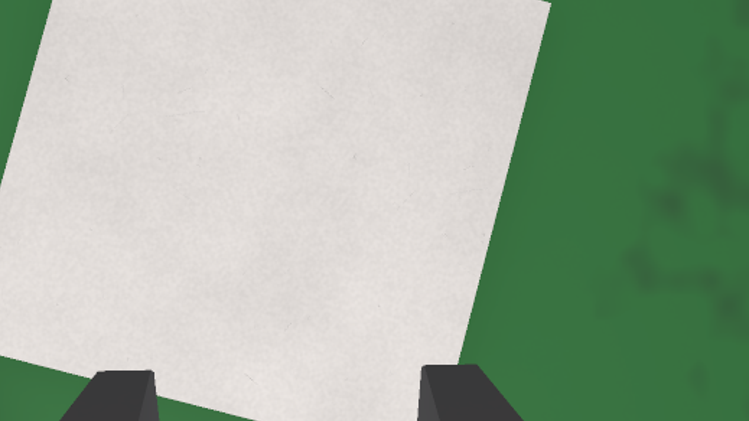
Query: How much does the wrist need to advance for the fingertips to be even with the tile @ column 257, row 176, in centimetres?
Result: About 5.6 cm
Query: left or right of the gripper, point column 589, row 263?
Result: Right
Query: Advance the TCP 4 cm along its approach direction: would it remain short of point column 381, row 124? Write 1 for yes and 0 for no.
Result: 1
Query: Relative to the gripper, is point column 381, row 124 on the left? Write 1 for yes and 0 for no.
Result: 0
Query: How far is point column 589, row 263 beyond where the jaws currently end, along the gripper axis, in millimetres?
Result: About 54 mm
